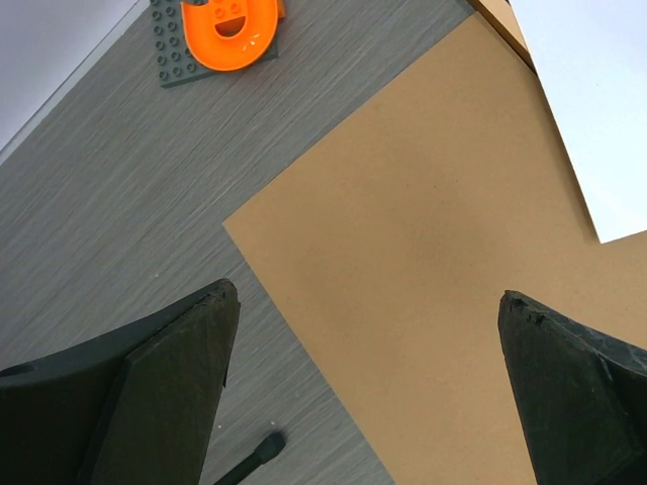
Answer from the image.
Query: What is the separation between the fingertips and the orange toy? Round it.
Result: My estimate: 37 centimeters.
